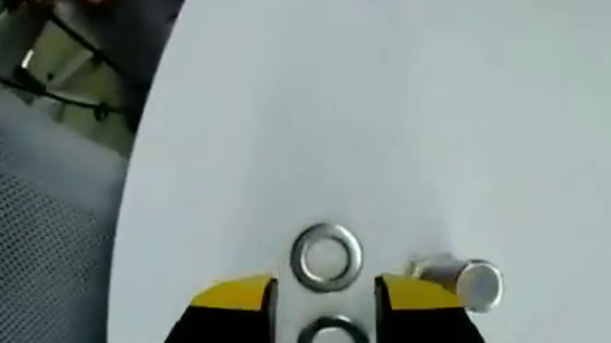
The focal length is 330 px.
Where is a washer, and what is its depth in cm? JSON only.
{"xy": [317, 233], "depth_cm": 16.5}
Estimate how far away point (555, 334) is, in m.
0.121
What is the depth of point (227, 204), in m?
0.179
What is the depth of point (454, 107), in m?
0.188
